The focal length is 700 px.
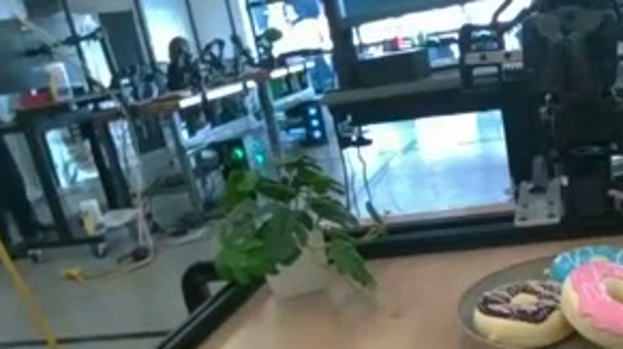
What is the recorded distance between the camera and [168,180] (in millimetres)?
3981

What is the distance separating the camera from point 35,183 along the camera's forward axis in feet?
13.561

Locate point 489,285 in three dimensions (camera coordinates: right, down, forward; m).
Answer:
(0.150, 0.094, 0.567)

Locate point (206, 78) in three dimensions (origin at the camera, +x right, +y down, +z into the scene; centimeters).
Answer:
(-55.6, -52.4, 413.6)

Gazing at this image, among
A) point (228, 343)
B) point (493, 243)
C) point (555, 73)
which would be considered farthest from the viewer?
point (493, 243)

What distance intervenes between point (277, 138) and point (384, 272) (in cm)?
342.2

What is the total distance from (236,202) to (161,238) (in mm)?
3269

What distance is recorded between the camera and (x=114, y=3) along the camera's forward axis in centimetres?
451.6

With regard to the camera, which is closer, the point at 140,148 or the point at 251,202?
the point at 251,202

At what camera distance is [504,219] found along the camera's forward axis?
2.521 ft

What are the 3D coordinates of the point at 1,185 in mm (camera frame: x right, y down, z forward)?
(-1618, 77, 4082)

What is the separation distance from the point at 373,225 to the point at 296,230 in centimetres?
14.5

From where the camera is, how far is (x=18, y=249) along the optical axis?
162.35 inches

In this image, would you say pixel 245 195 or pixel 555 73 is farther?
pixel 245 195

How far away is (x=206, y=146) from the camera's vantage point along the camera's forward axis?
3.866 meters

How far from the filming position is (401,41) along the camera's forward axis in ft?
4.595

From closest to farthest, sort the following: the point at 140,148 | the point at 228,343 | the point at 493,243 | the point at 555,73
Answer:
the point at 555,73 → the point at 228,343 → the point at 493,243 → the point at 140,148

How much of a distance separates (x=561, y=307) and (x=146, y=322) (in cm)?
254.9

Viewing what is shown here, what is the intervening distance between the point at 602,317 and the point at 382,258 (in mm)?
358

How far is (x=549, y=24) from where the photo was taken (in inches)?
22.17

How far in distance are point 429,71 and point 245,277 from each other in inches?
26.48

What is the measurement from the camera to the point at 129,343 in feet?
8.677

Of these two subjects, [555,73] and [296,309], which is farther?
[296,309]
